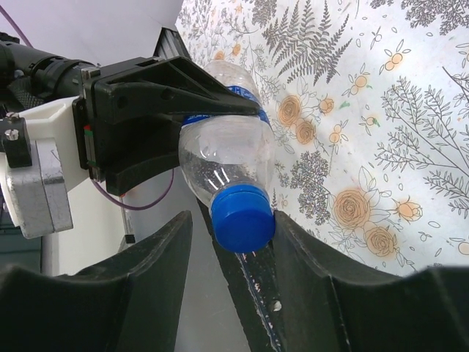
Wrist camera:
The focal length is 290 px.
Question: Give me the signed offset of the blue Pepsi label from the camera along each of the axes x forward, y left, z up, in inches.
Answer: (9.8, -0.2, 3.0)

